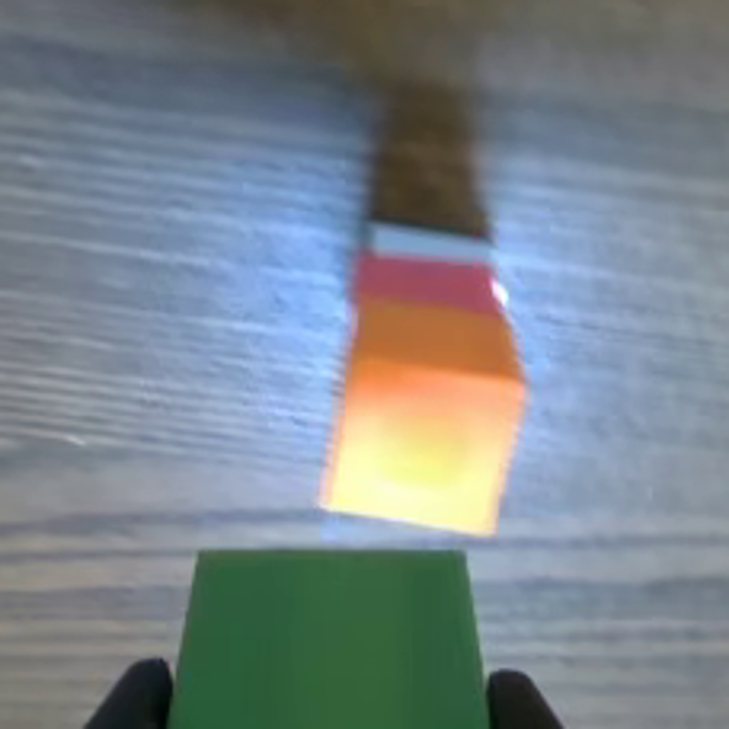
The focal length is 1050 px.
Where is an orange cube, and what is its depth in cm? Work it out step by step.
Position in the image: (433, 372)
Edge pixels: (411, 523), (447, 308)
Apparent size = sqrt((447 - 411)**2 + (523 - 308)**2) = 218 px
Real size ~ 3.5 cm
Depth = focal length * real size / apparent size = 1050 * 3.5 / 218 = 16.9 cm
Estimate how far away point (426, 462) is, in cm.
16.3
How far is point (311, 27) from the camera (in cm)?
20.6
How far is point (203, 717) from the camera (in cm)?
8.5
